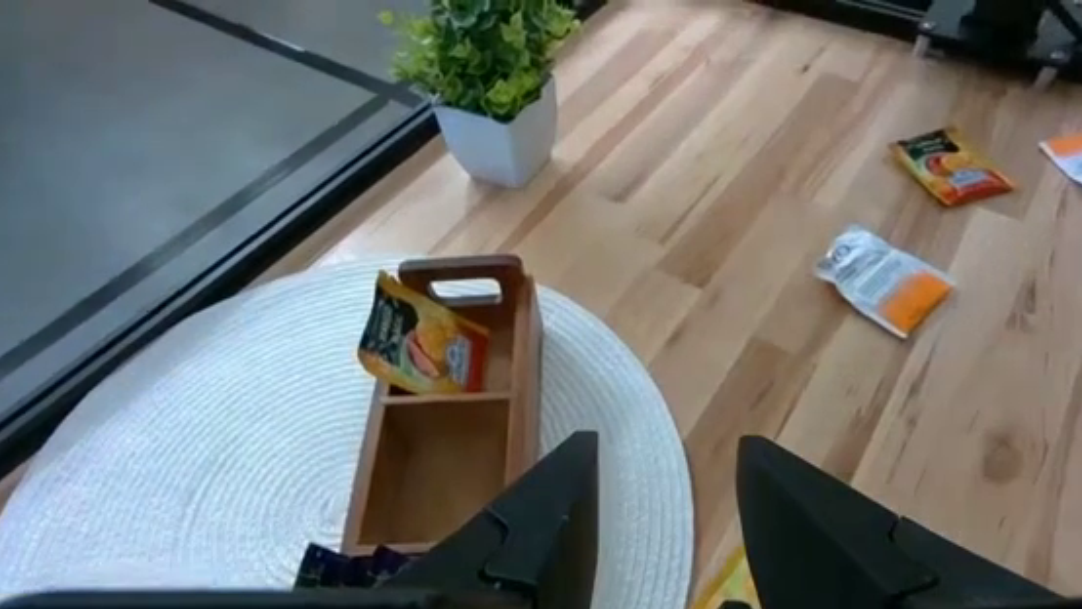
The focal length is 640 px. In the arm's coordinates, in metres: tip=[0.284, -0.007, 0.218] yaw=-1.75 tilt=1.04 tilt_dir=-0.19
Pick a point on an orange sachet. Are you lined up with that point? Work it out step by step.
Orange sachet: at (424, 336)
Going straight down, the gripper lands: below the picture
Offset right in the picture ≈ -0.119 m
Offset up in the picture ≈ 0.181 m
Picture right, in the arm's axes = (cos(yaw), sin(yaw)) = (cos(-1.75), sin(-1.75)) = (-0.178, -0.984)
Picture up, in the arm's axes = (-sin(yaw), cos(yaw)) = (0.984, -0.178)
Move = offset right · picture right + offset up · picture up = -0.119 · (-0.178, -0.984) + 0.181 · (0.984, -0.178) = (0.199, 0.085) m
Goal = tip + move = (0.284, -0.007) + (0.199, 0.085) = (0.483, 0.078) m
Distance to move = √(0.199² + 0.085²) = 0.216 m
Lined up (within 0.02 m)? 0.216 ≥ 0.02, so no
